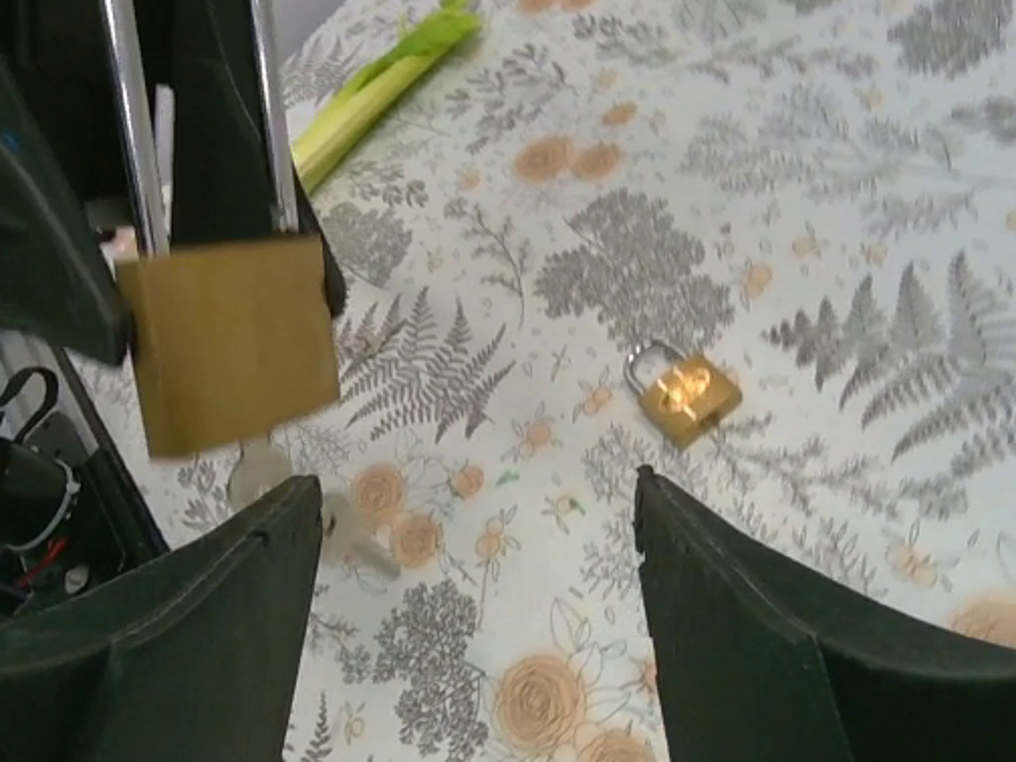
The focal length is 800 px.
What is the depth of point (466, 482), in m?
0.40
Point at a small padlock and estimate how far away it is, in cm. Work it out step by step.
Position in the image: (692, 398)
Edges: (645, 413), (705, 359)
Apparent span = sqrt((705 - 645)^2 + (413 - 359)^2) = 81 px
Physical span: about 3.7 cm
Depth = focal length * physical span / apparent span = 800 * 3.7 / 81 = 36.5 cm
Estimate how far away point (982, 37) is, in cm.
39.1
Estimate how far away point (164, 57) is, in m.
0.23
